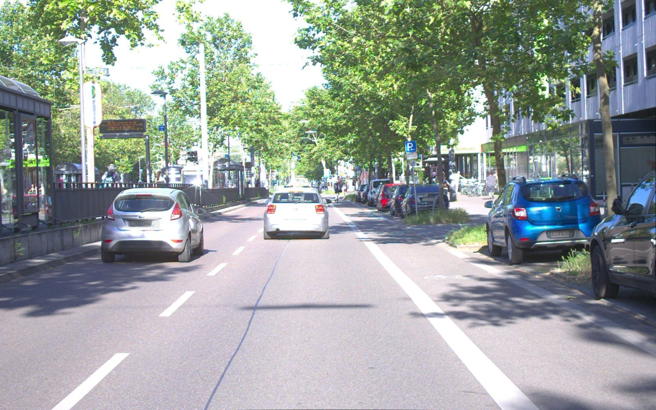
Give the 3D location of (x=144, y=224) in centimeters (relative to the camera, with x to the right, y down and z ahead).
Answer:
(-333, 44, 2148)

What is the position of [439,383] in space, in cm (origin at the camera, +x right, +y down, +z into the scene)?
(86, 138, 886)

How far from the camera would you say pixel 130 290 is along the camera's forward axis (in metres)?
16.4

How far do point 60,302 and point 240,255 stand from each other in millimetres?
9650

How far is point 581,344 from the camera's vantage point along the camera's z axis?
36.2 ft

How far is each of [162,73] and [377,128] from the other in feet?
48.8

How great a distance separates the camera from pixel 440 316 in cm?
1329

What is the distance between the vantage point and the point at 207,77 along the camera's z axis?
229ft

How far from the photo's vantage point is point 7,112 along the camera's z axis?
20199mm

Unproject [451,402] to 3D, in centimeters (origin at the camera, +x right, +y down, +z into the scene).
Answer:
(88, 139, 814)

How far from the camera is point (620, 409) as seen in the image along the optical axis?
7900 millimetres

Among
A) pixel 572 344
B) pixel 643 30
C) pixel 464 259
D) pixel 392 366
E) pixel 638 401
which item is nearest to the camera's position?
pixel 638 401

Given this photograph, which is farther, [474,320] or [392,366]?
[474,320]

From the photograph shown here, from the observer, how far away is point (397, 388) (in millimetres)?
8721

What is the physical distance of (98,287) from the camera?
1677 centimetres

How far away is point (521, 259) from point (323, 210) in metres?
10.0

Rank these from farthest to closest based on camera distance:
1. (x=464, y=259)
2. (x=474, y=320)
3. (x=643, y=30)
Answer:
(x=643, y=30) → (x=464, y=259) → (x=474, y=320)

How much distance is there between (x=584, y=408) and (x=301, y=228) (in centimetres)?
2278

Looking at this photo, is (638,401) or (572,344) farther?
(572,344)

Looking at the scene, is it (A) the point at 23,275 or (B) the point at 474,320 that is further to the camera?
(A) the point at 23,275

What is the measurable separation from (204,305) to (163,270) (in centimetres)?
565

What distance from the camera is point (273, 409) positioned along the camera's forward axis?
25.9 feet

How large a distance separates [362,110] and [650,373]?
56.1m
